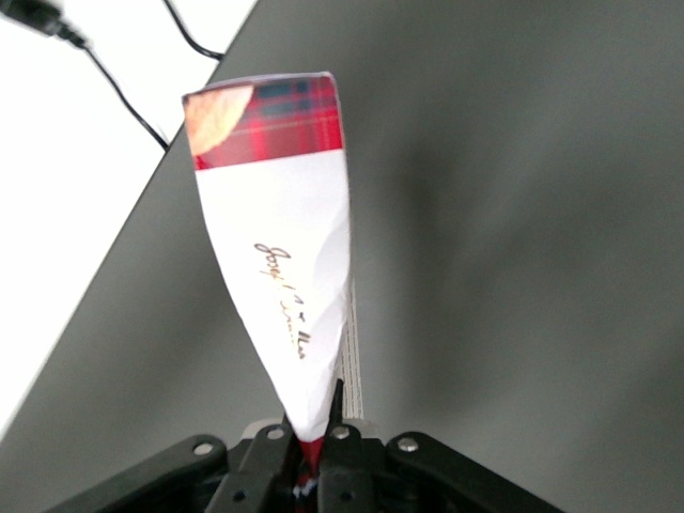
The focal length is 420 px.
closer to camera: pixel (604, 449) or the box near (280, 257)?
the box near (280, 257)

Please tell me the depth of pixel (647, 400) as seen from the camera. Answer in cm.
31.7 cm

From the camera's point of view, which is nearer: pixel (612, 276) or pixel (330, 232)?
pixel (330, 232)

